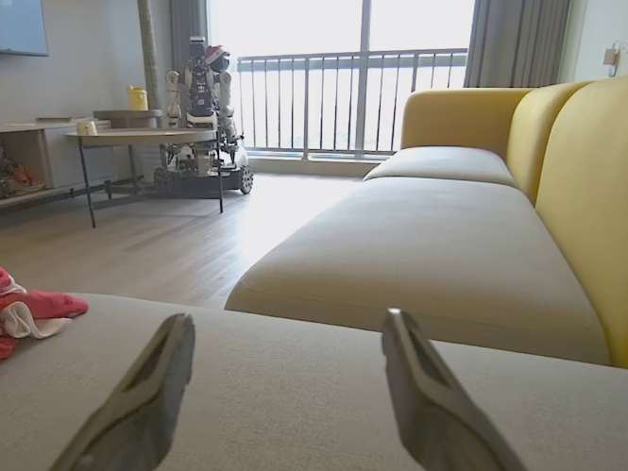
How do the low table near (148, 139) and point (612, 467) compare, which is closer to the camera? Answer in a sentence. The low table near (148, 139) and point (612, 467) differ in depth, and the closer of them is point (612, 467).
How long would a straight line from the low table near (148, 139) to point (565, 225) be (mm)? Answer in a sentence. As the crow flies, the low table near (148, 139) to point (565, 225) is 2095 mm.
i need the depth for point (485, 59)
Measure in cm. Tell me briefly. The distance between the lens and point (485, 59) is 366.6 cm.
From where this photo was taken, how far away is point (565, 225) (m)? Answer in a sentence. From where the picture was taken, point (565, 225) is about 1.067 m away.
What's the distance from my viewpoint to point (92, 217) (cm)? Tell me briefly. From the lens, point (92, 217) is about 259.5 cm away.
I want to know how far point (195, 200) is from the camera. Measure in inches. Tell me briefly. Looking through the camera, point (195, 200) is about 123.3 in away.
